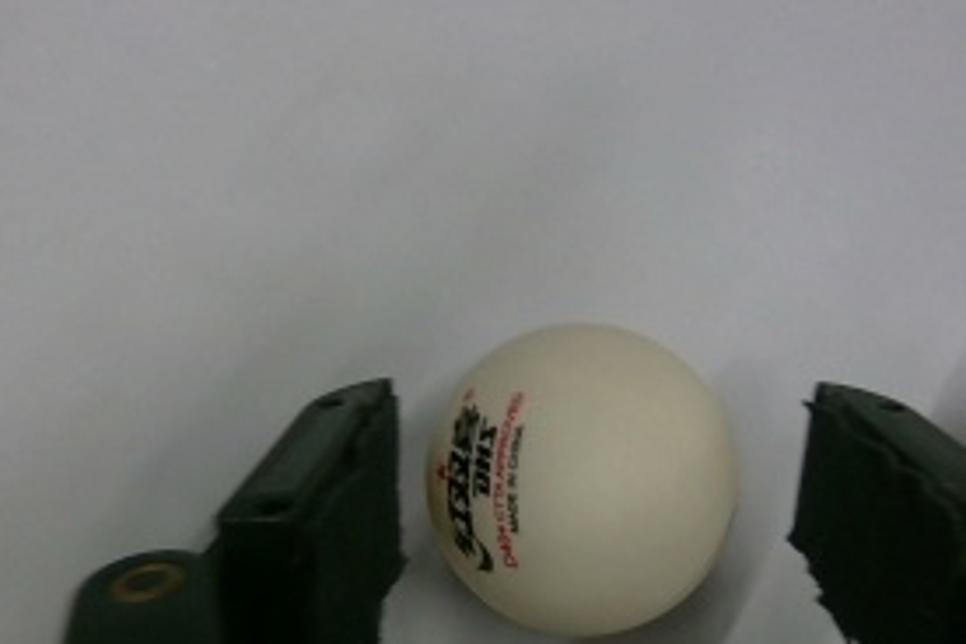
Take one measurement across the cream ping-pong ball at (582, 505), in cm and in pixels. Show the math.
True size ≈ 3.7 cm
Edge pixels: (582, 327), (582, 635)
Apparent size = 635 - 327 = 308 px
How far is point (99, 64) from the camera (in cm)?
14.2
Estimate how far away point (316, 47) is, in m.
0.146
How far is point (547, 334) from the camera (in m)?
0.092
